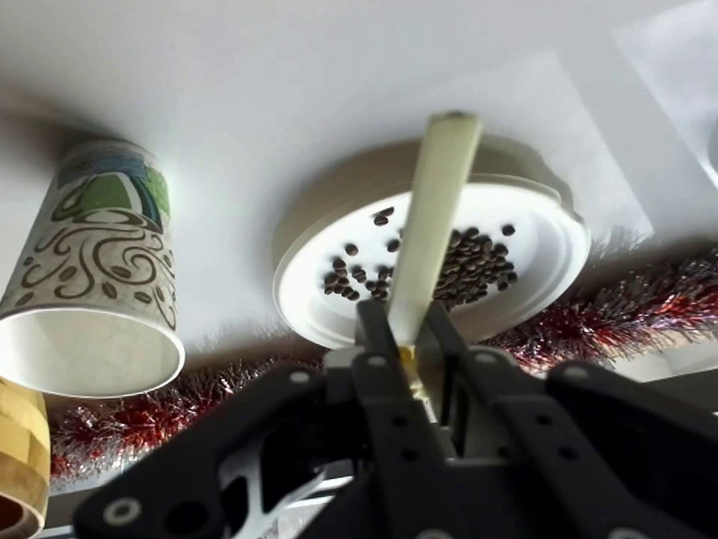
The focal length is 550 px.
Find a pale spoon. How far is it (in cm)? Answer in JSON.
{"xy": [431, 217], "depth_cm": 13.4}
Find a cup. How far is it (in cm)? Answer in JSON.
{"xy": [90, 262], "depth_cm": 23.3}
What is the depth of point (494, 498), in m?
0.09
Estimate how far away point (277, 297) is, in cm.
39.3
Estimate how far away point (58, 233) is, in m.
0.24
